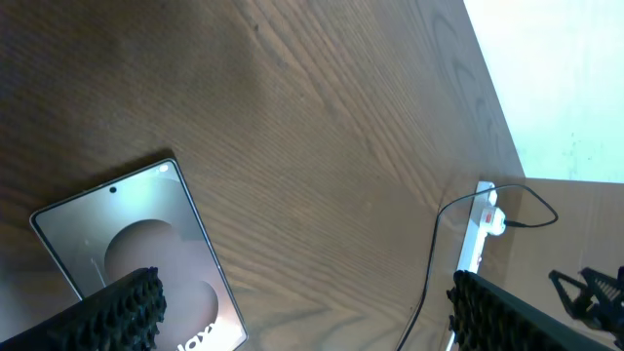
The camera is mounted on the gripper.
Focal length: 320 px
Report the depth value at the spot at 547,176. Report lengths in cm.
about 99.9 centimetres
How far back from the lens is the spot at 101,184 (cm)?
about 17.5 centimetres
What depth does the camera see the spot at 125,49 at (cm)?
about 18.4 centimetres
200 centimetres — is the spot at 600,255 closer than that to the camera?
yes
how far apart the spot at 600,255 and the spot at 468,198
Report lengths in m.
about 0.521 metres
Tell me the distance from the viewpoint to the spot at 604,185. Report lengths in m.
about 0.905 metres
